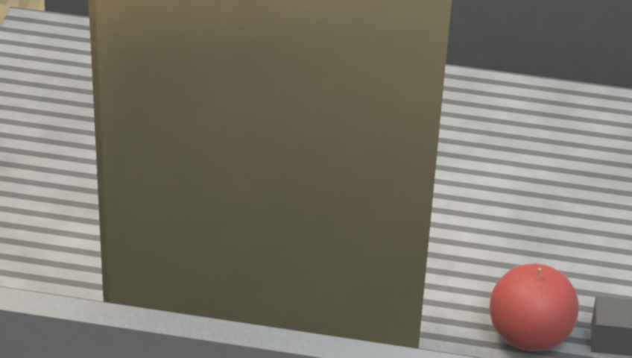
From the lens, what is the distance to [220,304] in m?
1.511

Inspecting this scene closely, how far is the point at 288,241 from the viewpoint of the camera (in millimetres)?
1477

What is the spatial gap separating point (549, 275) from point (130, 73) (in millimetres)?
595

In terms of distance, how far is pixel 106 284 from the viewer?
58.62 inches

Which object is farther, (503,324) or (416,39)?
(503,324)

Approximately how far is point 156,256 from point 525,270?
0.472 meters

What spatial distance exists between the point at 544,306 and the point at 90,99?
0.581 metres

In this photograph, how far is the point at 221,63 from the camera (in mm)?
1363

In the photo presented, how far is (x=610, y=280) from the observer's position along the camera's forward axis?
6.322 feet

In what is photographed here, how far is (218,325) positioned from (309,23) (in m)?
0.225

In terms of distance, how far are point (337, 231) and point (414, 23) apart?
7.61 inches

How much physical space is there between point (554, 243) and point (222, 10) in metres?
0.720

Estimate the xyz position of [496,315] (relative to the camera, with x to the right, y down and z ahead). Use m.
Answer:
(0.166, 0.125, 1.821)

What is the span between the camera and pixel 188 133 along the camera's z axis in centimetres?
140.0

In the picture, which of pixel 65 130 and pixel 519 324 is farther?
pixel 65 130

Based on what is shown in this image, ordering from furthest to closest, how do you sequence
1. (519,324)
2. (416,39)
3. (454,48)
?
(454,48)
(519,324)
(416,39)

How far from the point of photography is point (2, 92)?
6.950 feet

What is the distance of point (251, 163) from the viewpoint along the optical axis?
1.424 meters

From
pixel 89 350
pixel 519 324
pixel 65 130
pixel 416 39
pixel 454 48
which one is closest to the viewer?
pixel 89 350

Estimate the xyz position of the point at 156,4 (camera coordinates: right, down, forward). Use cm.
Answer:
(-10.6, -11.6, 132.5)

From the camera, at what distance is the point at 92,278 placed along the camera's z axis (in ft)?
6.250

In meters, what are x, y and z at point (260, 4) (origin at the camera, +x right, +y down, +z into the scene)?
(-0.037, -0.117, 1.335)
